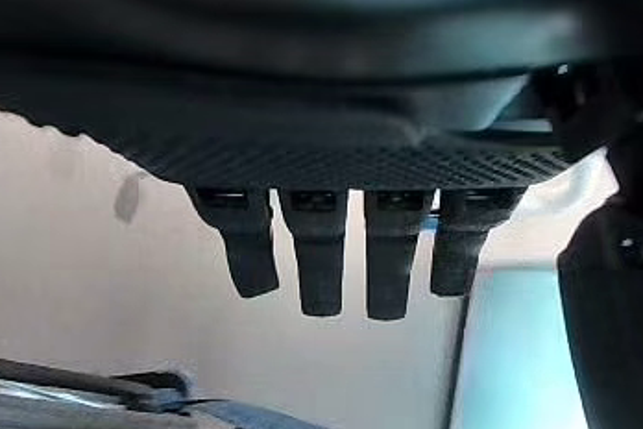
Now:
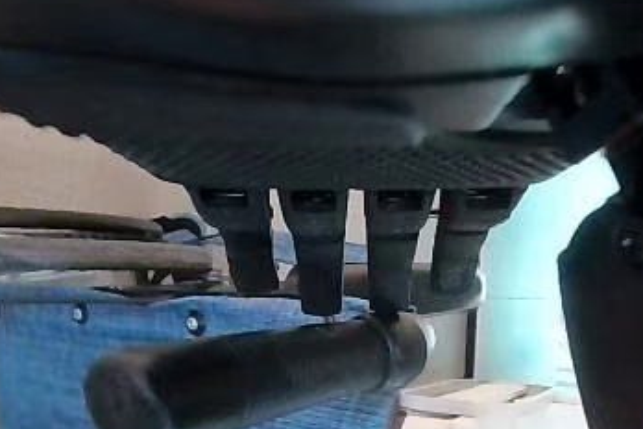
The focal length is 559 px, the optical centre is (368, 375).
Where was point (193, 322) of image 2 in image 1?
out of view
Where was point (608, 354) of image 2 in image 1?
on the gripper
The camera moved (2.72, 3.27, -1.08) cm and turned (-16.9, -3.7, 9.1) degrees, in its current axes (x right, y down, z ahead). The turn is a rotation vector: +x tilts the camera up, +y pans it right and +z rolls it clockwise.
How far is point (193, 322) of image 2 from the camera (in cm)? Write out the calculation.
Match in image 1: out of view, so can't triangulate
Depth: about 34.6 cm
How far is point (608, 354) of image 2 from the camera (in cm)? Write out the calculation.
Match in image 1: it moves with the camera, so can't triangulate
Depth: about 7.5 cm
